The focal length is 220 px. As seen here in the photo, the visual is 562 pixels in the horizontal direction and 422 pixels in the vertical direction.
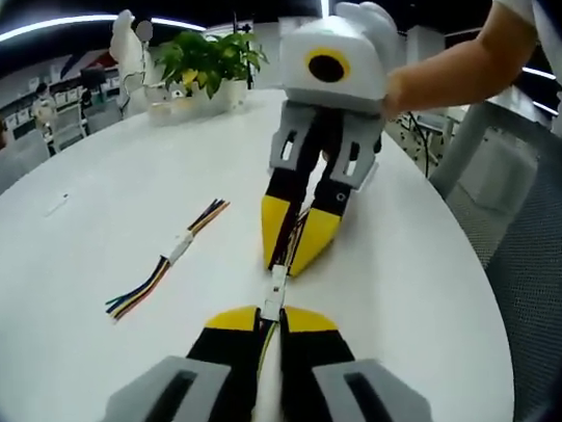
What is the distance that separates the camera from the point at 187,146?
1.303 feet

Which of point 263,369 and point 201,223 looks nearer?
point 263,369

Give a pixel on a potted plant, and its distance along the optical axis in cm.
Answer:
[209,60], 53.4 cm

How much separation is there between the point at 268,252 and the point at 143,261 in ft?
0.36

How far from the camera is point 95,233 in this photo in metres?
0.18

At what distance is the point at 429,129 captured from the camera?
2350mm

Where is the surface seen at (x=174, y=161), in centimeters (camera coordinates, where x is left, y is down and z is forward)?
(17.9, -8.2, 33.1)

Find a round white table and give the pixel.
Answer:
(68, 321)

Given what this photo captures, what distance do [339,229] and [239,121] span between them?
48.6 centimetres

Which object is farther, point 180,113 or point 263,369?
point 180,113

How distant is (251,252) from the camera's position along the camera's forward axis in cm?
17.4

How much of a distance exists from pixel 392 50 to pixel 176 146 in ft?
1.36

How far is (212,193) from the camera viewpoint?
0.25 m

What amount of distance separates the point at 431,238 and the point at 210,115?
2.272 ft

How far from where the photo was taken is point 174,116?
0.60 metres

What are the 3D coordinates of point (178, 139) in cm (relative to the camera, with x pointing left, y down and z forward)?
(23.2, -16.1, 44.0)

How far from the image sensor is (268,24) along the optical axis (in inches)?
151.40

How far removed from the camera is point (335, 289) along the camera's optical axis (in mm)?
145

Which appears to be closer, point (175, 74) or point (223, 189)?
point (223, 189)
